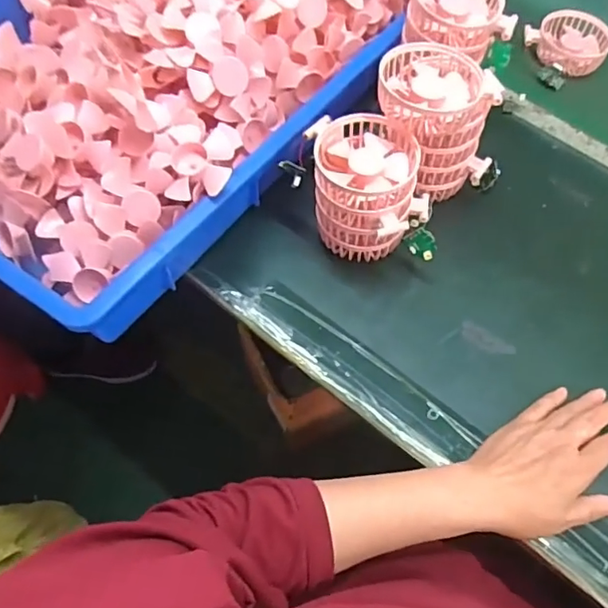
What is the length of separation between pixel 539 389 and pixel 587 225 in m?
0.204

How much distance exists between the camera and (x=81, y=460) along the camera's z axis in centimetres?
116.0

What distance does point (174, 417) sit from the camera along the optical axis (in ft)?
4.104

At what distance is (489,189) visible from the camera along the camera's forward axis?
0.578 meters

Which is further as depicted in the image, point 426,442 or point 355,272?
point 355,272

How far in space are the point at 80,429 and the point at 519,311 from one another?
98.7cm

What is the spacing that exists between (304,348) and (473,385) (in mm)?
158

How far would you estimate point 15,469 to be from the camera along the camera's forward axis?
3.536 ft

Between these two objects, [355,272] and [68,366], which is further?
[68,366]

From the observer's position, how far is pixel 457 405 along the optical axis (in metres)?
0.455

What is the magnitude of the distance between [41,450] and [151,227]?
83.5 cm

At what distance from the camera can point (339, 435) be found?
1.165m

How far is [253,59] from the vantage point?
0.522 meters

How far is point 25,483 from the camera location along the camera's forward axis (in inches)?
43.23

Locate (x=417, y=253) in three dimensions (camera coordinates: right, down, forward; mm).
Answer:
(110, -44, 500)

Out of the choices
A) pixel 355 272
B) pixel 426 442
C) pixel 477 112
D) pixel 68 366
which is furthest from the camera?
pixel 68 366

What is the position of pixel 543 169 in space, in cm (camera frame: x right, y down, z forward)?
(27.0, -14.6, 59.4)

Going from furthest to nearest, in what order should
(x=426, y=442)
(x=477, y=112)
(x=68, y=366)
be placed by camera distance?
(x=68, y=366)
(x=477, y=112)
(x=426, y=442)

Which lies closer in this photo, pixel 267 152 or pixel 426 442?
pixel 426 442

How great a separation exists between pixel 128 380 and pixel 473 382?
930 mm

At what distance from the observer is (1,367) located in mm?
1035

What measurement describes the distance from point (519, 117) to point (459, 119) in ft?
0.705

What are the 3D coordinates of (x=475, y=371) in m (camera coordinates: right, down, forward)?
(0.159, 0.065, 0.472)
